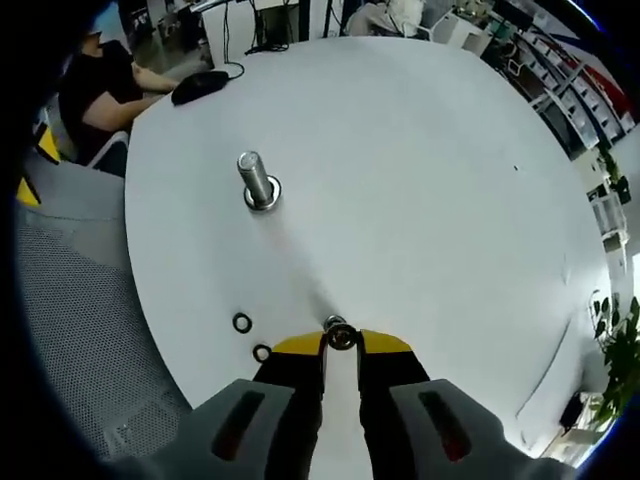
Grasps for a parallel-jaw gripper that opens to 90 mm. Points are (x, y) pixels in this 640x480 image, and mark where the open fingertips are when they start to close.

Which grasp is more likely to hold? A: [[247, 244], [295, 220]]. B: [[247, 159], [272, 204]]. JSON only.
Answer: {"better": "B", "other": "misses"}

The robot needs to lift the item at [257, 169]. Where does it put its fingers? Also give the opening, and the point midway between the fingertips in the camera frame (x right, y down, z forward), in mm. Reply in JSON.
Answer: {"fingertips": [[233, 186], [276, 165]], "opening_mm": 41, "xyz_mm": [-66, -55, 167]}

